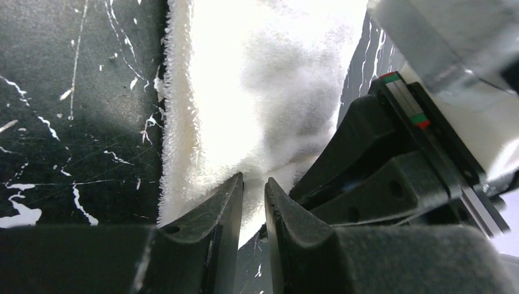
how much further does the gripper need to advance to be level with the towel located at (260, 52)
approximately 4.2 centimeters
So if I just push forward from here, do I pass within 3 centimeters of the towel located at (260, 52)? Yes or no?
no
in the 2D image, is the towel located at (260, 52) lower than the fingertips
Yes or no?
no
